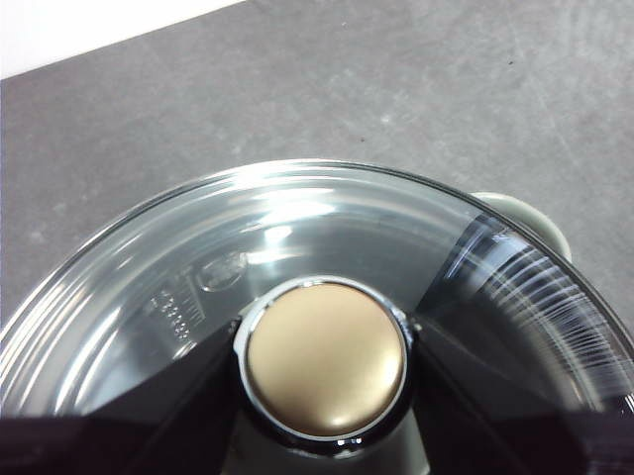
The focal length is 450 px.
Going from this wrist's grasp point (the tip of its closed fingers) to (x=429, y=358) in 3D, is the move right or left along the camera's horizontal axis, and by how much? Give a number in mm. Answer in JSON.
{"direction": "right", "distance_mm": 24}

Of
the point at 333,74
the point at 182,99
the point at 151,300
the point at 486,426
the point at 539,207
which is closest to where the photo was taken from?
the point at 486,426

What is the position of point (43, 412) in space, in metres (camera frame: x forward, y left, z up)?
(0.144, 0.090, -0.056)

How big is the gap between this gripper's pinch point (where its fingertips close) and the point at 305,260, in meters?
0.054

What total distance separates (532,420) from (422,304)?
114 millimetres

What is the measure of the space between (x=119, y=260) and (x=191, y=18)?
49.1 centimetres

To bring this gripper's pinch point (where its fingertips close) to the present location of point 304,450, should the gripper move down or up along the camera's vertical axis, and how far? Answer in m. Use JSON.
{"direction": "down", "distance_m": 0.020}

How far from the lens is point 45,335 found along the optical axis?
14.8 cm

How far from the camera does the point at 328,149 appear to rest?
1.413ft

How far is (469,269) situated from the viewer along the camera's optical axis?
0.567 ft

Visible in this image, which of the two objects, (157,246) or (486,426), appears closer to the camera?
(486,426)

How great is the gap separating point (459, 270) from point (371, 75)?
1.239 feet

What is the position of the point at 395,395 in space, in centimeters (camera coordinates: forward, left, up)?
(10.4, -1.6, -3.6)

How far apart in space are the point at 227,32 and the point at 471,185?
346 mm

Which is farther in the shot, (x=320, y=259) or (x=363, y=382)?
(x=320, y=259)

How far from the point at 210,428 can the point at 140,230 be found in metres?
0.096

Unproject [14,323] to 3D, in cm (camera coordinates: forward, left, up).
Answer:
(14.6, 10.0, -2.8)

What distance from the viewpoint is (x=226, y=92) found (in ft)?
1.561

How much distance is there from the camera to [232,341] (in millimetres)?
111

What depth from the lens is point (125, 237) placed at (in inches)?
6.56

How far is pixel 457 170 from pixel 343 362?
0.348m

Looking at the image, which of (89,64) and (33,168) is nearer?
(33,168)

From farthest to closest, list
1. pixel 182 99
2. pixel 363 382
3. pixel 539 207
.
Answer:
pixel 182 99, pixel 539 207, pixel 363 382

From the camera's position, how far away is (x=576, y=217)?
1.283 feet

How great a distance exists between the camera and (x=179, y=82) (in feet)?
1.584

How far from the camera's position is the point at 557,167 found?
0.424 metres

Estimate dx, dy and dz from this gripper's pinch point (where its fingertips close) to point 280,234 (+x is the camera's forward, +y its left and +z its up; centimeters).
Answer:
(4.9, 1.8, 2.9)
